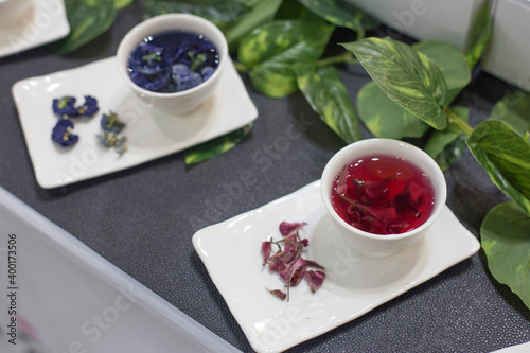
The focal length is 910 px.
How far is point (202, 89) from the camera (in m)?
0.569
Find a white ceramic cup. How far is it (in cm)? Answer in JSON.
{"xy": [388, 149], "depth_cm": 53.3}
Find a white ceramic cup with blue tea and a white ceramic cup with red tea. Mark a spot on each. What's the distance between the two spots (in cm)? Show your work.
White ceramic cup with blue tea: at (169, 25), depth ≈ 60.4 cm
White ceramic cup with red tea: at (378, 190), depth ≈ 52.2 cm
Offset in the image plane ≈ 16.7 cm
Depth offset = 60.4 - 52.2 = 8.2 cm
Straight-line distance = sqrt(offset in the image plane^2 + depth offset^2) = sqrt(16.7^2 + 8.2^2) = 18.6 cm
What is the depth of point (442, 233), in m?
0.536
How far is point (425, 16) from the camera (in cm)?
60.6
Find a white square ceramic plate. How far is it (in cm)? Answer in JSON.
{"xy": [329, 251], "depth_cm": 53.6}
